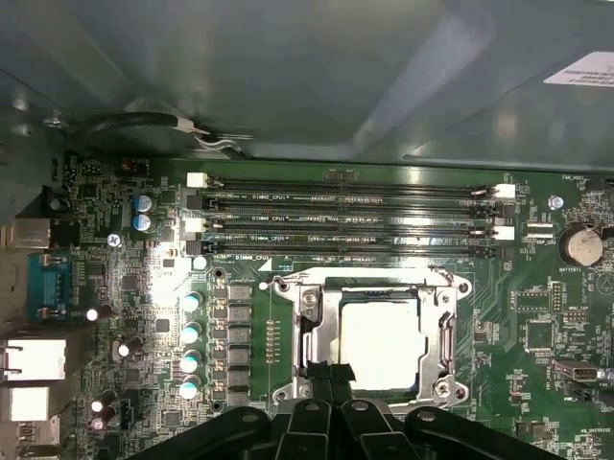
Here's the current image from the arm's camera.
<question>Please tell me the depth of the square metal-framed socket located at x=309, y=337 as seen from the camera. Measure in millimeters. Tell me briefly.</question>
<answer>The square metal-framed socket located at x=309, y=337 sits 190 mm from the camera.</answer>
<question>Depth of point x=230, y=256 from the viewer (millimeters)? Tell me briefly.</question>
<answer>Along the camera's viewing axis, point x=230, y=256 is 191 mm out.</answer>
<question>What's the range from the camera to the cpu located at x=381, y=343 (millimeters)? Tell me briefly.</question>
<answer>Looking through the camera, the cpu located at x=381, y=343 is about 190 mm away.</answer>
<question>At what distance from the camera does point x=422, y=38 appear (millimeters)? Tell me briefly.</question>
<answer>The distance from the camera to point x=422, y=38 is 85 mm.</answer>
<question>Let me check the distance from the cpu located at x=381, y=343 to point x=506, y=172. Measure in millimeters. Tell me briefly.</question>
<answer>The segment joining the cpu located at x=381, y=343 and point x=506, y=172 has a length of 115 mm.</answer>
